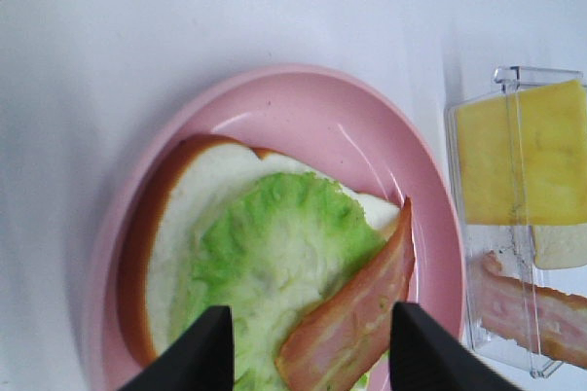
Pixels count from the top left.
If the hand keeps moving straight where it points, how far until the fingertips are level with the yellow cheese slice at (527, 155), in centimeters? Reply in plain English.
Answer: For the fingertips to be even with the yellow cheese slice at (527, 155), the arm must advance 18.0 cm.
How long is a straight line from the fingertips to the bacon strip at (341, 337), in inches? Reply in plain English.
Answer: The gap from the gripper tips to the bacon strip at (341, 337) is around 3.8 in.
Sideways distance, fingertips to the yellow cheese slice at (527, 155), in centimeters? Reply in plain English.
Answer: The off-center distance of the yellow cheese slice at (527, 155) from the gripper centerline is 13.3 cm to the right.
